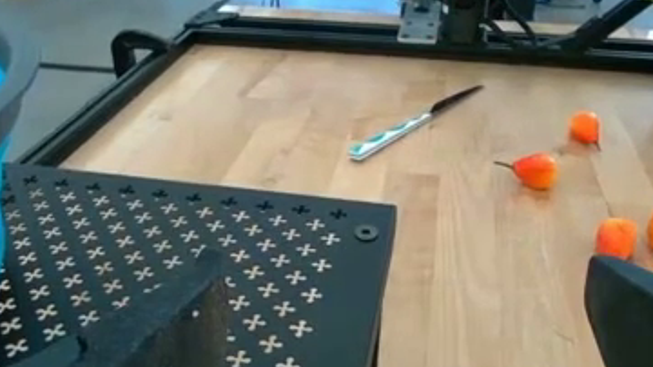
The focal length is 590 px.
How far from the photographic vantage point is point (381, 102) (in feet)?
2.139

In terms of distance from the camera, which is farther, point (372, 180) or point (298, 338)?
point (372, 180)

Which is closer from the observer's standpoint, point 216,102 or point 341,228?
point 341,228

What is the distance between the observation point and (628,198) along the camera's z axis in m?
0.485

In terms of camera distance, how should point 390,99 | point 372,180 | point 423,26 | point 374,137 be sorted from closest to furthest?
point 372,180 → point 374,137 → point 390,99 → point 423,26

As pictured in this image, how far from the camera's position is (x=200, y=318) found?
91mm

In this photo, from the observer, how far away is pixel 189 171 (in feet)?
1.762

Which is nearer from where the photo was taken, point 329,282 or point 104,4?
point 329,282

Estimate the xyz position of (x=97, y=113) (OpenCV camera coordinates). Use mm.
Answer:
(-237, -72, 615)

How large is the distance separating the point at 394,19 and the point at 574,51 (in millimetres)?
261

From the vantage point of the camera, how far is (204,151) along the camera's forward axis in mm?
569

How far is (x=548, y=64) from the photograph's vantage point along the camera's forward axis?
2.401ft

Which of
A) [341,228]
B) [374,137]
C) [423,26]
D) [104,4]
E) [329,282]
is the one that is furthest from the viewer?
[104,4]

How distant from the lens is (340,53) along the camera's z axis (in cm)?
77.6

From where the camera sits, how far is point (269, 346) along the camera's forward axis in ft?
0.598

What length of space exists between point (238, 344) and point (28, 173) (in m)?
0.153

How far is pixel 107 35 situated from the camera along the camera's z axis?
3364 millimetres

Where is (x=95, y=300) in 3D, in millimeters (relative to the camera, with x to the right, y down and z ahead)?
(-78, 40, 203)

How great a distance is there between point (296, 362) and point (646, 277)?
0.111 m

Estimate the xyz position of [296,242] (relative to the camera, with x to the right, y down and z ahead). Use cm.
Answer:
(-1.1, 2.3, 22.7)

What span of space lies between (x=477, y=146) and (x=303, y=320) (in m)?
0.413

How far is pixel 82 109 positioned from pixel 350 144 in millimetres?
279

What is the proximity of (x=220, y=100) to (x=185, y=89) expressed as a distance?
5.3cm
